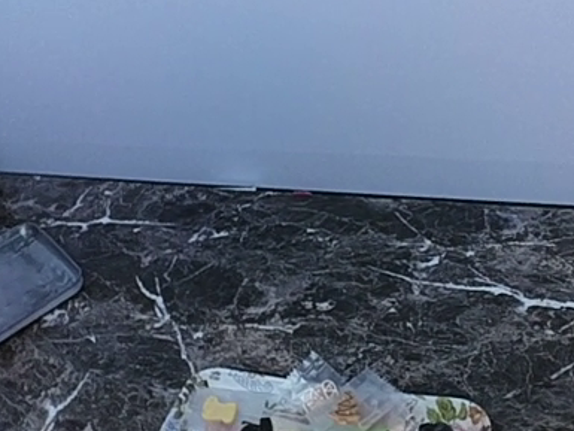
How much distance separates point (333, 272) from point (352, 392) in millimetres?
154

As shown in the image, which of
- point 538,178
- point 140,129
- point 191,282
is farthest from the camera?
point 140,129

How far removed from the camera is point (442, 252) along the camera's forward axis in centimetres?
46.0

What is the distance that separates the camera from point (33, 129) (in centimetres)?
72.4

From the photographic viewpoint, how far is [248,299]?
0.448m

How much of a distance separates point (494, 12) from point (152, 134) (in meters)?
0.440

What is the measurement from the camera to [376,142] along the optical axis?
552 millimetres

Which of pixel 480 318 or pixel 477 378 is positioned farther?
pixel 480 318

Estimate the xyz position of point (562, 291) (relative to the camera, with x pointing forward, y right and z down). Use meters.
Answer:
(0.389, 0.234, 0.068)

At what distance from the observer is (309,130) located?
22.47 inches

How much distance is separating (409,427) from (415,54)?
35.2 cm

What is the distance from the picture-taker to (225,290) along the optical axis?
462mm

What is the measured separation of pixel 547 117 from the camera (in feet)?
1.536

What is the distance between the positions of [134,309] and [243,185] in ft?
0.802

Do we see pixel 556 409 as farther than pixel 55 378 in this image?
No

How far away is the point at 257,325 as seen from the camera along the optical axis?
0.417 metres

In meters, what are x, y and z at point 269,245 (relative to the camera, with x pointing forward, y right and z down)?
(0.507, -0.018, 0.029)

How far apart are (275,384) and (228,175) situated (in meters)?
0.349

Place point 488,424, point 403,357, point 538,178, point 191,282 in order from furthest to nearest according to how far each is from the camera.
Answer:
point 538,178 > point 191,282 > point 403,357 > point 488,424

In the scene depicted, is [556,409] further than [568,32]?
No

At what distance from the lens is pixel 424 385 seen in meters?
0.342

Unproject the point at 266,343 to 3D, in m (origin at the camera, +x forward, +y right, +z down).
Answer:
(0.401, -0.018, 0.102)

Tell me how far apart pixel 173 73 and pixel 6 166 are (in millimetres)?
421
